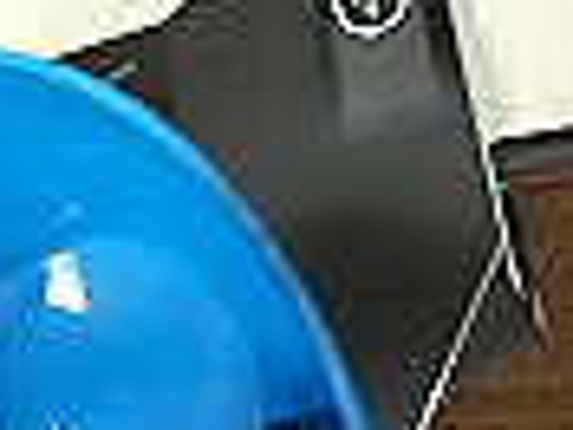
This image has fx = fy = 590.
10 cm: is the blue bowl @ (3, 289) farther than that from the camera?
Yep
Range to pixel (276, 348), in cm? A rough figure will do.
Approximately 14 cm
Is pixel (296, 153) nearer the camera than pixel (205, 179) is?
Nope
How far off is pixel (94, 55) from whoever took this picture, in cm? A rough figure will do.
Approximately 58 cm
